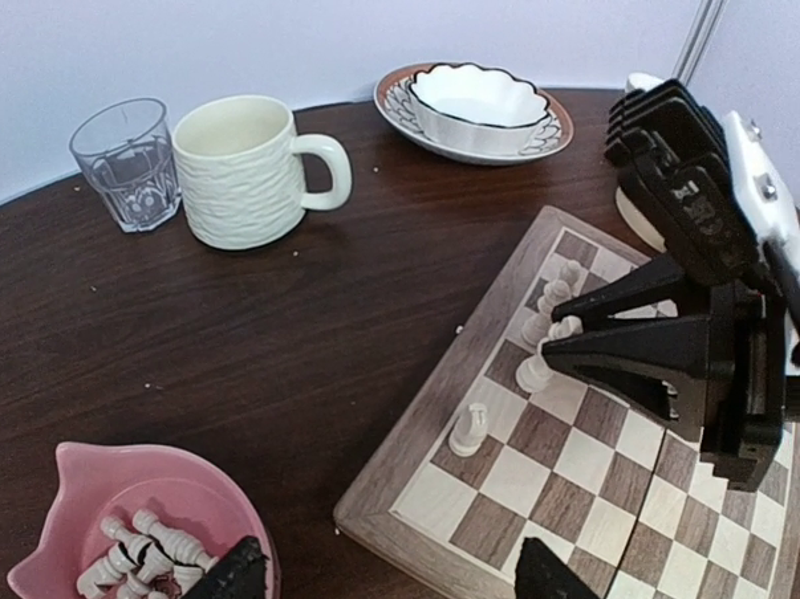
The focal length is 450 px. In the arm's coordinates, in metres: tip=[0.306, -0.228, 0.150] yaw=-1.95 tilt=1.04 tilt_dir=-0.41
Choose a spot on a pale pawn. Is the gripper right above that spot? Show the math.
Pale pawn: pixel (468, 434)
Spot straight below the gripper: (374, 587)
Error right in the picture ≈ 0.041 m
Error up in the picture ≈ 0.067 m
Picture right, in the arm's axes = (cos(yaw), sin(yaw)) = (cos(-1.95), sin(-1.95)) = (-0.370, -0.929)
Picture up, in the arm's axes = (-sin(yaw), cos(yaw)) = (0.929, -0.370)
Move = error right × picture right + error up × picture up = 0.041 × (-0.370, -0.929) + 0.067 × (0.929, -0.370) = (0.047, -0.063) m
Target = tip + move = (0.306, -0.228) + (0.047, -0.063) = (0.353, -0.291) m
Length of the move = √(0.047² + (-0.063)²) = 0.079 m
Lined up (within 0.02 m)? 0.079 ≥ 0.02, so no
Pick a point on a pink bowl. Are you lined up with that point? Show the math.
Pink bowl: pixel (105, 480)
Spot straight below the gripper: (374, 587)
Error right in the picture ≈ -0.147 m
Error up in the picture ≈ 0.037 m
Picture right, in the arm's axes = (cos(yaw), sin(yaw)) = (cos(-1.95), sin(-1.95)) = (-0.370, -0.929)
Picture up, in the arm's axes = (-sin(yaw), cos(yaw)) = (0.929, -0.370)
Move = error right × picture right + error up × picture up = -0.147 × (-0.370, -0.929) + 0.037 × (0.929, -0.370) = (0.089, 0.123) m
Target = tip + move = (0.306, -0.228) + (0.089, 0.123) = (0.395, -0.105) m
Length of the move = √(0.089² + 0.123²) = 0.152 m
Lined up (within 0.02 m)? 0.152 ≥ 0.02, so no
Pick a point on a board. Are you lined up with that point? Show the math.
Board: pixel (575, 471)
Spot straight below the gripper: (374, 587)
Error right in the picture ≈ 0.107 m
Error up in the picture ≈ 0.056 m
Picture right, in the arm's axes = (cos(yaw), sin(yaw)) = (cos(-1.95), sin(-1.95)) = (-0.370, -0.929)
Picture up, in the arm's axes = (-sin(yaw), cos(yaw)) = (0.929, -0.370)
Move = error right × picture right + error up × picture up = 0.107 × (-0.370, -0.929) + 0.056 × (0.929, -0.370) = (0.012, -0.120) m
Target = tip + move = (0.306, -0.228) + (0.012, -0.120) = (0.318, -0.348) m
Length of the move = √(0.012² + (-0.120)²) = 0.121 m
Lined up (within 0.02 m)? 0.121 ≥ 0.02, so no
